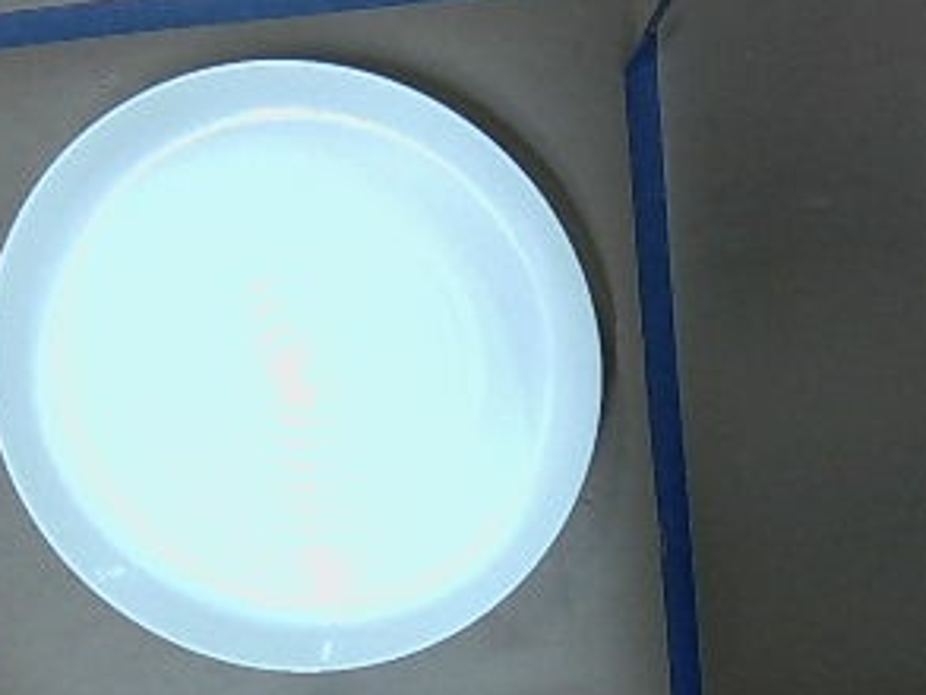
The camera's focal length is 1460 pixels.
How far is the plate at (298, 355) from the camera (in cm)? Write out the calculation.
True size ≈ 18.8 cm
Opposite edges: (292, 61), (292, 668)
Size in the image = 668 − 61 = 607 px
Distance = focal length × true size ÷ size in the image = 1460 × 18.8 ÷ 607 = 45.2 cm
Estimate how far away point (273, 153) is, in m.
0.43
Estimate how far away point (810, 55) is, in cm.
42.7
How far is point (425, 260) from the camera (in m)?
0.44
